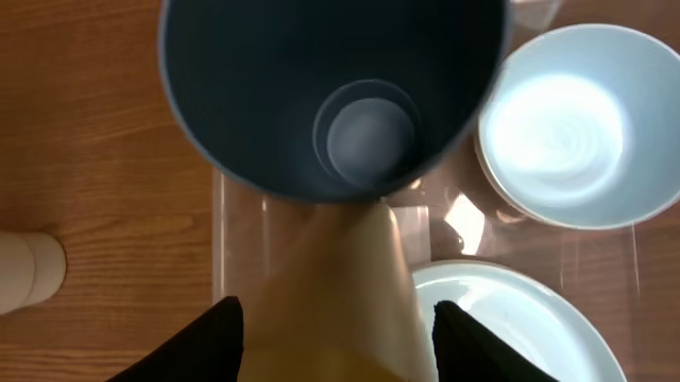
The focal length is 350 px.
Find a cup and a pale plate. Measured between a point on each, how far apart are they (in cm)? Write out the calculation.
Cup: at (579, 153), depth ≈ 23.4 cm
Pale plate: at (532, 318), depth ≈ 24.0 cm
Difference across the image ≈ 11.9 cm
Depth difference = 24.0 − 23.4 = 0.6 cm
Straight-line distance = √(difference across the image² + depth difference²) = √(11.9² + 0.6²) = 11.9 cm
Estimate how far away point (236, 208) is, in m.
0.309
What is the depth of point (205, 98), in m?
0.109
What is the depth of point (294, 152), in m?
0.181
